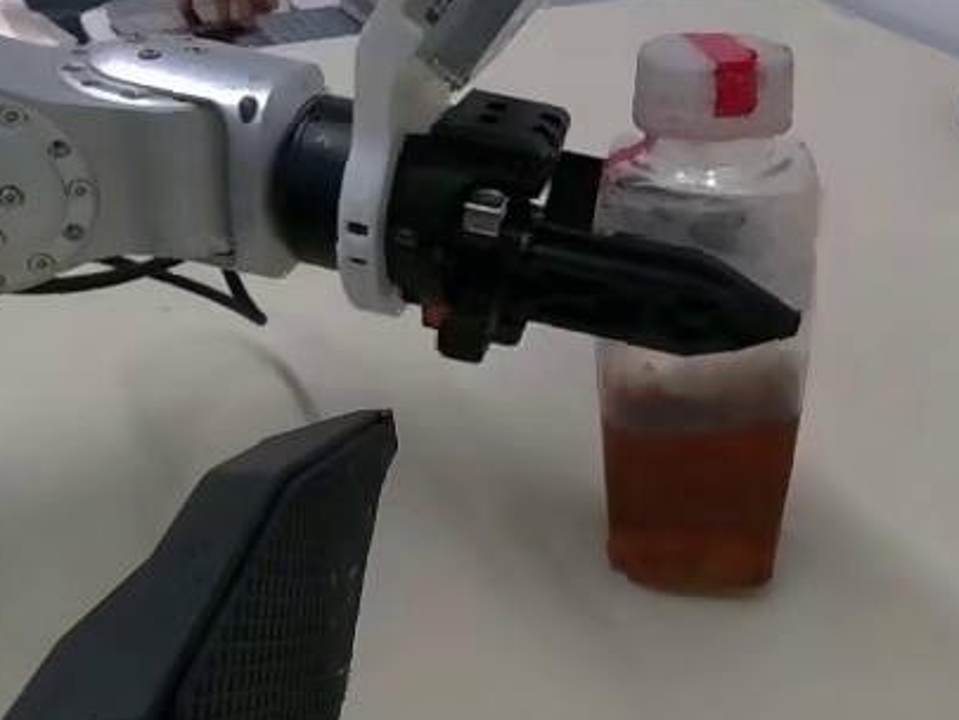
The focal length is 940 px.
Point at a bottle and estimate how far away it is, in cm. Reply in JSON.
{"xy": [699, 432], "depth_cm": 25.2}
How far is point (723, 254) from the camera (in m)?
0.23
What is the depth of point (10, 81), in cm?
22.7
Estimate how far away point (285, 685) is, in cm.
7.2
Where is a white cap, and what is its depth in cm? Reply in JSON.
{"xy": [709, 88], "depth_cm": 22.0}
